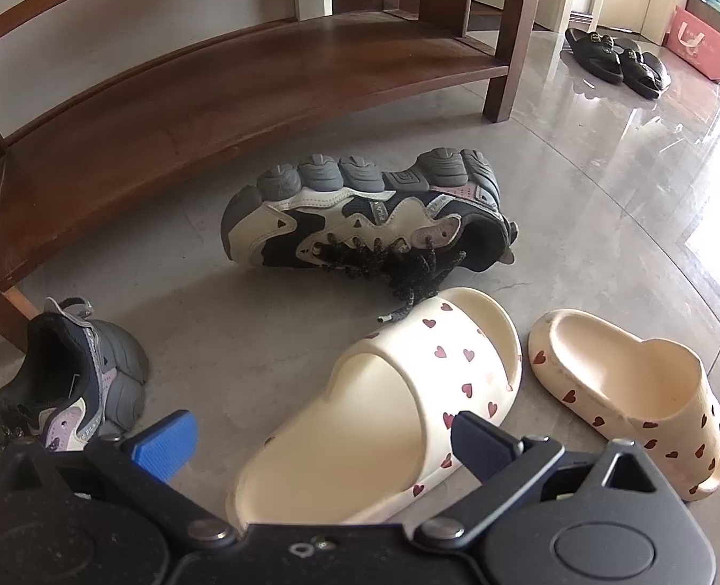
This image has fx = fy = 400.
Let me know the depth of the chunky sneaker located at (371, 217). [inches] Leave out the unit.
10.8
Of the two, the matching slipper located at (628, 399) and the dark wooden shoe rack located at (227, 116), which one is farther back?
dark wooden shoe rack
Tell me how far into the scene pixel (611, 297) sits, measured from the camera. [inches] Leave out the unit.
14.1
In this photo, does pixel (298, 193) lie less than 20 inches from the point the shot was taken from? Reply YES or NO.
YES
